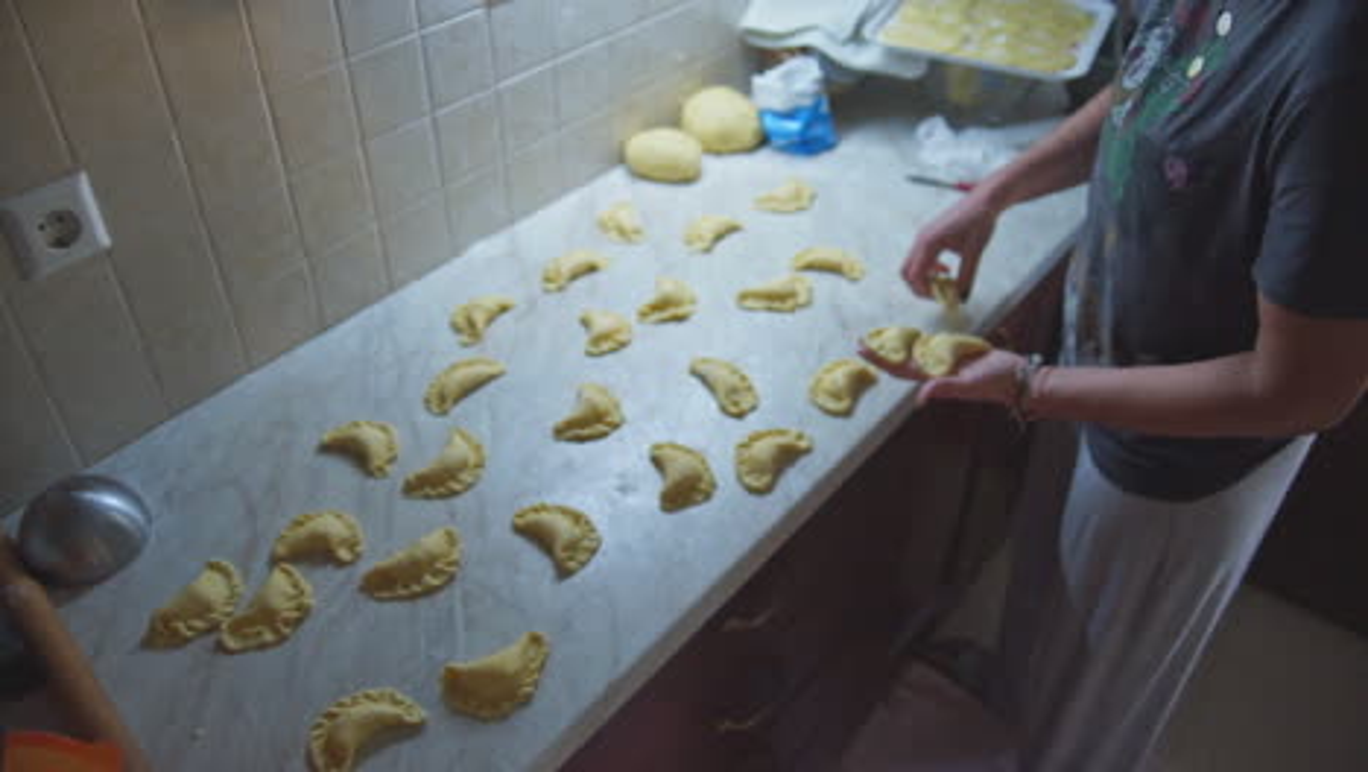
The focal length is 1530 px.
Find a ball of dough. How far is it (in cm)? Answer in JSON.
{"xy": [723, 121], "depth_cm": 211.1}
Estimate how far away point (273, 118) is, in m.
1.595
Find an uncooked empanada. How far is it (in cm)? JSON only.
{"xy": [498, 679], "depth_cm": 133.5}
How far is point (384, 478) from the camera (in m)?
1.555
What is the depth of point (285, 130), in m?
1.612
